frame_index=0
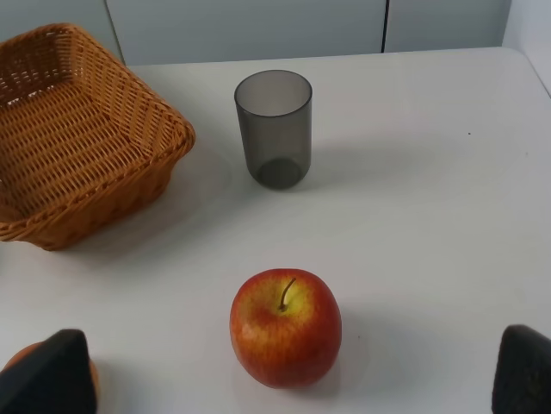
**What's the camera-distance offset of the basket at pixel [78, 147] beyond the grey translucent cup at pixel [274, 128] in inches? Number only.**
4.4

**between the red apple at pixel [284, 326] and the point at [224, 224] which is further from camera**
point at [224, 224]

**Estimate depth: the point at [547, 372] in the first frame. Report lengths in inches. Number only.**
3.8

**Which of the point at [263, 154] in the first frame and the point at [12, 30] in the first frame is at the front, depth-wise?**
point at [263, 154] in the first frame

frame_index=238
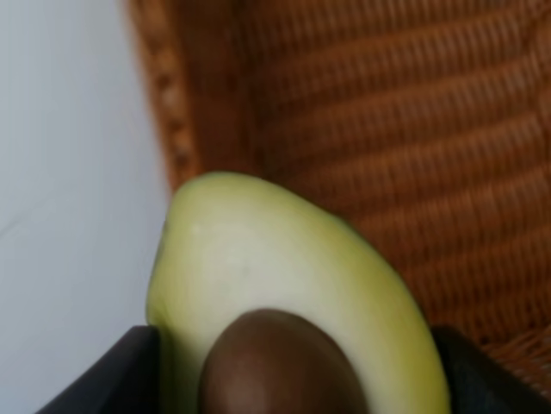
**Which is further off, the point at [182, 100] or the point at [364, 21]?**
point at [364, 21]

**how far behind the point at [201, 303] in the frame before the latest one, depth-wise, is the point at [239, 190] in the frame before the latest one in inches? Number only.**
3.3

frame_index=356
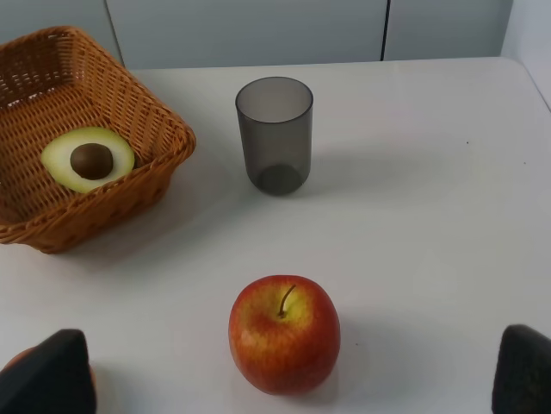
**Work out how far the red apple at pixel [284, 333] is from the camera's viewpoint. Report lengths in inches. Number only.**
13.2

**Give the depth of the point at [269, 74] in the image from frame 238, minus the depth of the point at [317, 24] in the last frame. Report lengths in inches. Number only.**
-20.0

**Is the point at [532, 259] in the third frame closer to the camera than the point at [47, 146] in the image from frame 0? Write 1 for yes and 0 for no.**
1

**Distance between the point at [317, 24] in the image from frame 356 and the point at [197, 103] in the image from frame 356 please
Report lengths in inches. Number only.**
8.7

